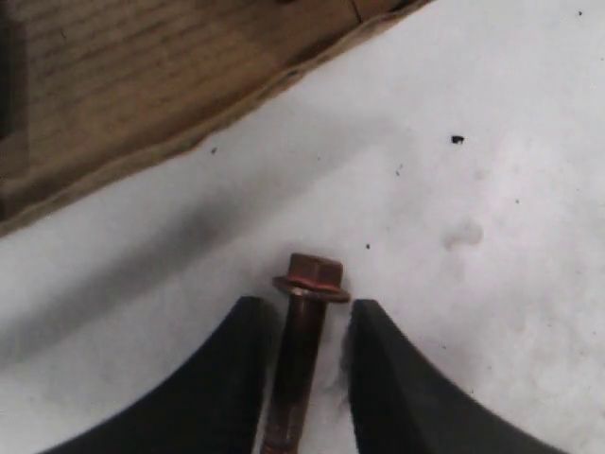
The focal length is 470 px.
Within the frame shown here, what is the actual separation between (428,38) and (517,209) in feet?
0.202

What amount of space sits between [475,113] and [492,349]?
74 mm

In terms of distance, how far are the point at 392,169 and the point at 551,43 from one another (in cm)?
7.5

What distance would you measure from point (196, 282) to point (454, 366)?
0.269ft

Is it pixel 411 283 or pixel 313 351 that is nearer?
pixel 313 351

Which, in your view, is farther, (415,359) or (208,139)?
(208,139)

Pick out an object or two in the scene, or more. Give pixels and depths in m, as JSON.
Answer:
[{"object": "bare bolt", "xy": [301, 360], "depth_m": 0.112}, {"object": "cardboard box", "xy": [142, 85], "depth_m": 0.111}]

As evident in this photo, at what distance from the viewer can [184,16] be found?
0.377 feet

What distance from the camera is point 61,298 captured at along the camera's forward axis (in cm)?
11.0

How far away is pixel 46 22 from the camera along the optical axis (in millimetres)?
106

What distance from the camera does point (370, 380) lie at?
0.303 ft

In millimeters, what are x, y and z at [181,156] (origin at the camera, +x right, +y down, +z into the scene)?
(-31, -13, 119)

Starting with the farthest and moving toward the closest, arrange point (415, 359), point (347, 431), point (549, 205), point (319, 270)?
1. point (549, 205)
2. point (347, 431)
3. point (319, 270)
4. point (415, 359)

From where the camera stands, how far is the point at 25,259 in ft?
0.354

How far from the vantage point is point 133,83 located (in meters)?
0.110

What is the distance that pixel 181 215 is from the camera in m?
0.119

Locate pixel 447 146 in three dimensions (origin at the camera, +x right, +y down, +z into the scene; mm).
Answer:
(45, -19, 145)

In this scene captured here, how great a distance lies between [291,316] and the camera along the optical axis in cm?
11.1
